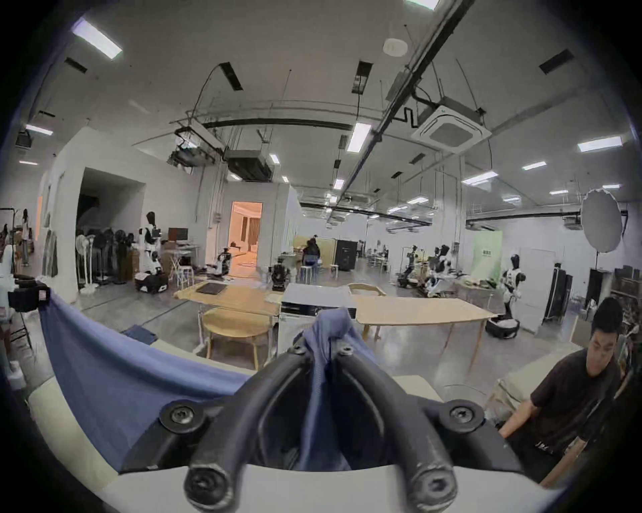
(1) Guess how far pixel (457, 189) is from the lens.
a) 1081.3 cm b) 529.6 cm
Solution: b)
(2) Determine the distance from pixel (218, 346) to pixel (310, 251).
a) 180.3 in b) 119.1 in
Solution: a)
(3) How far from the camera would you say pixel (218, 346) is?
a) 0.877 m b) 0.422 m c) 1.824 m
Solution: c)
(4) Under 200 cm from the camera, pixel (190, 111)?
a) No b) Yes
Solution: a)
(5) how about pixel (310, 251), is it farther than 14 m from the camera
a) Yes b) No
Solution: b)
